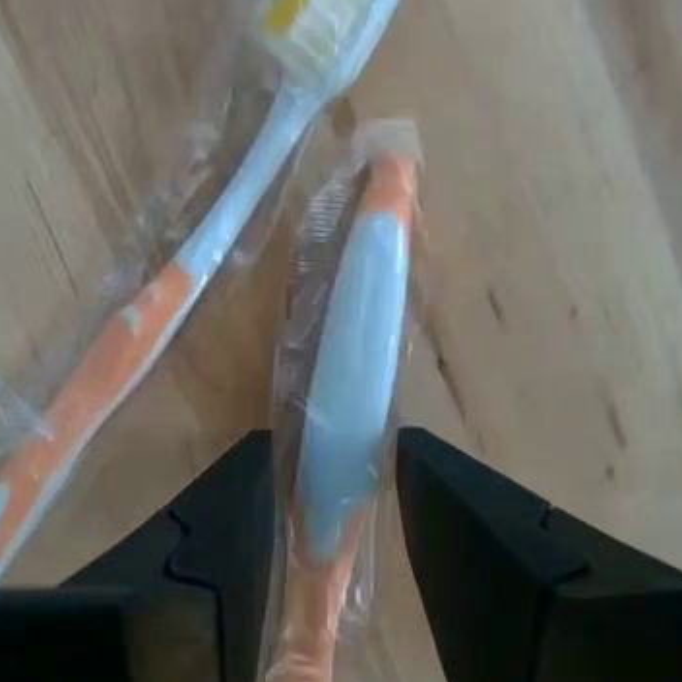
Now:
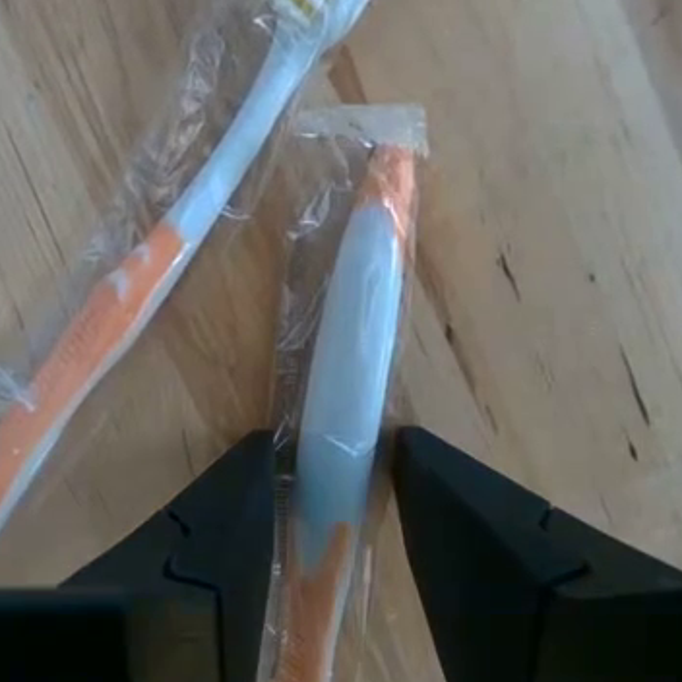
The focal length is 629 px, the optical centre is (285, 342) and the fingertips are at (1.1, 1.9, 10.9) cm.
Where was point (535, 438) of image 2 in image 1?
[519, 458]
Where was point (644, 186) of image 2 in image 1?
[621, 228]
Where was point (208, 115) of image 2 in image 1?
[216, 161]
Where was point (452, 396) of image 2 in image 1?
[443, 418]
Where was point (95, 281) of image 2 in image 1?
[109, 316]
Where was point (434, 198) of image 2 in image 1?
[427, 237]
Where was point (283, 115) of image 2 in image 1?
[288, 163]
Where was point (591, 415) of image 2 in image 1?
[572, 439]
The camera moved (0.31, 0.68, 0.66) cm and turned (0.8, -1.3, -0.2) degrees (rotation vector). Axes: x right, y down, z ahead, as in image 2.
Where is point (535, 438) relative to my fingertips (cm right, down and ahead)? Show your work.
Same point in image 1: (519, 458)
Lens distortion: small
Without the rotation = (519, 458) rotated by (-0.8, 1.3, 0.2) degrees = (536, 469)
Disparity in y = 469 − 438 = 31 px
Pixels from centre = 469 − 342 = 127 px
Depth = (focal length × move down − pixels from centre × move ahead) / disparity = (629 × 0.68 − 127 × 0.66) / 31 = (427.72 − 83.82) / 31 = 343.9 / 31 = 11.1 cm
Right of the camera = (x − centre x) × depth / focal length = (535 − 285) × 11.1 / 629 = 4.4 cm
Down from the camera = (y − centre y) × depth / focal length = (438 − 342) × 11.1 / 629 = 1.7 cm
Offset = (right, down, depth) − fingertips = (4.4, 1.7, 11.1) − (1.1, 1.9, 10.9) = (3.3, -0.2, 0.2) cm
Between the fingers? maybe
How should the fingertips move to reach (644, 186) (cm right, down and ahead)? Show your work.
Same point in image 1: (621, 228)
Lens distortion: small
Without the rotation = (621, 228) rotated by (-0.8, 1.3, 0.2) degrees = (639, 237)
Disparity in y = 237 − 186 = 51 px
Pixels from centre = 237 − 342 = -105 px
Depth = (focal length × move down − pixels from centre × move ahead) / disparity = (629 × 0.68 − (-105) × 0.66) / 51 = (427.72 − (-69.3)) / 51 = 497.02 / 51 = 9.7 cm
Right of the camera = (x − centre x) × depth / focal length = (644 − 285) × 9.7 / 629 = 5.5 cm
Down from the camera = (y − centre y) × depth / focal length = (186 − 342) × 9.7 / 629 = -2.4 cm
Offset = (right, down, depth) − fingertips = (5.5, -2.4, 9.7) − (1.1, 1.9, 10.9) = (4.4, -4.3, -1.2) cm
Between the fingers? no
